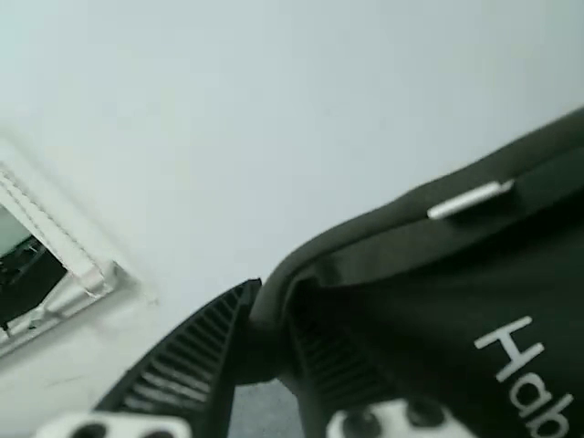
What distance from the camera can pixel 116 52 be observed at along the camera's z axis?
44.9 centimetres

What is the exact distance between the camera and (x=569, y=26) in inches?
18.71

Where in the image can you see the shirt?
(438, 274)

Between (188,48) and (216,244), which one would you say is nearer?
(188,48)

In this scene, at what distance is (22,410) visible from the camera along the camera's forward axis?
647mm

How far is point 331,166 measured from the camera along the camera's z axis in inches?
21.03

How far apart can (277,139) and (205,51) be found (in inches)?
5.04

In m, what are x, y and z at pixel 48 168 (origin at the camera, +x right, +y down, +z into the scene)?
(-0.287, -0.061, 0.492)

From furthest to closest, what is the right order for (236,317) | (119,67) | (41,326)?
(41,326) → (119,67) → (236,317)

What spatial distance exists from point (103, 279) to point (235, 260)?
0.18 meters

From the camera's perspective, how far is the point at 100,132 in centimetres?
48.3

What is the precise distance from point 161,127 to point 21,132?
0.509 ft

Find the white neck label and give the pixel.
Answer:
(470, 199)

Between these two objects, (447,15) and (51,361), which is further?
(51,361)

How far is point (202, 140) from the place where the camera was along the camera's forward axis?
19.78 inches

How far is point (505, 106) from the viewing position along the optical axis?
518mm

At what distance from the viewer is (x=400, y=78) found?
496mm

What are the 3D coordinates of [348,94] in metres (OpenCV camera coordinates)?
(0.070, -0.152, 0.499)

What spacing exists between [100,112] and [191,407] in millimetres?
466
